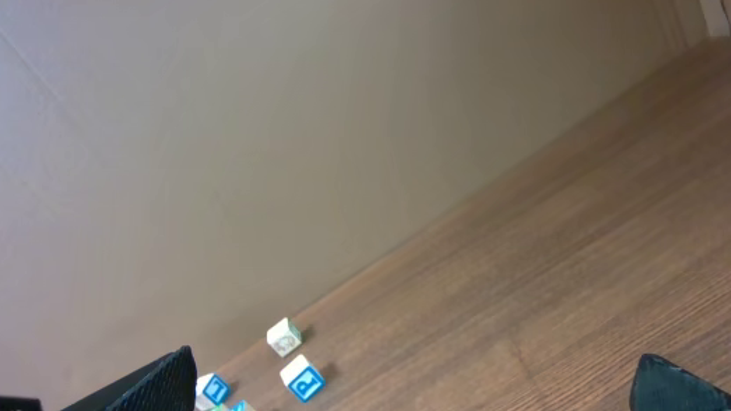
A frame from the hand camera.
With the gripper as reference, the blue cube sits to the left.
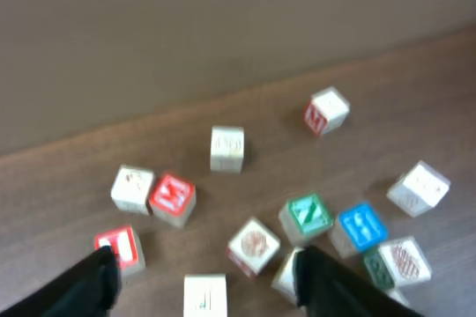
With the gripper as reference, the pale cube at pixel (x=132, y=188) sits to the left.
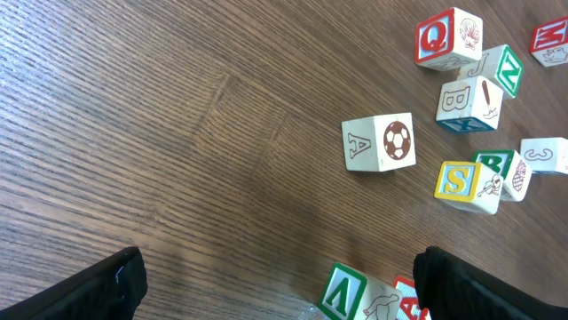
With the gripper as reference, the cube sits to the right.
